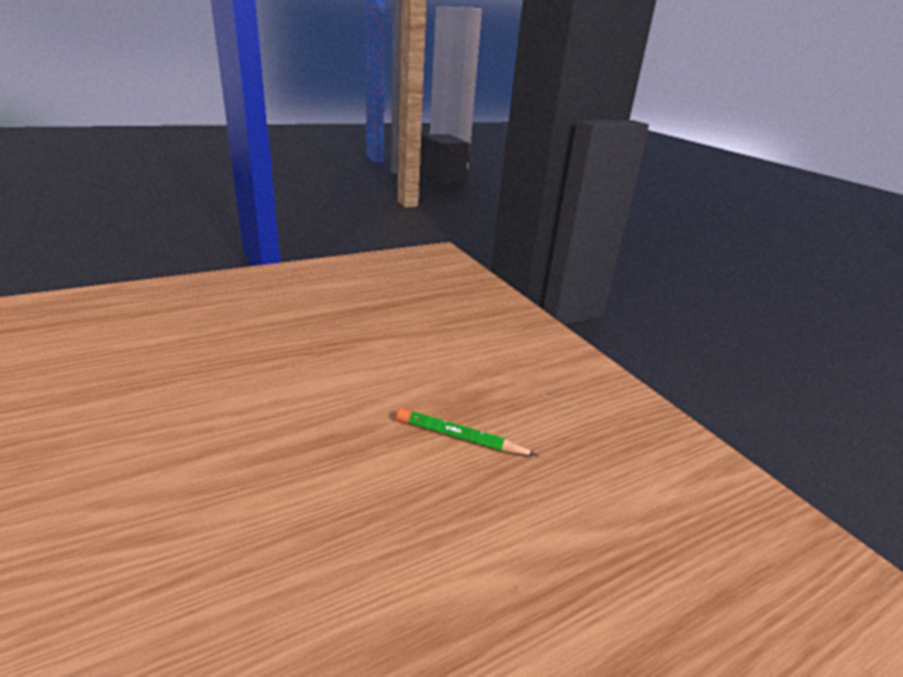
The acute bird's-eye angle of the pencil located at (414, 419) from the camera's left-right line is 20°.
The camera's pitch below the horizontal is 30°.
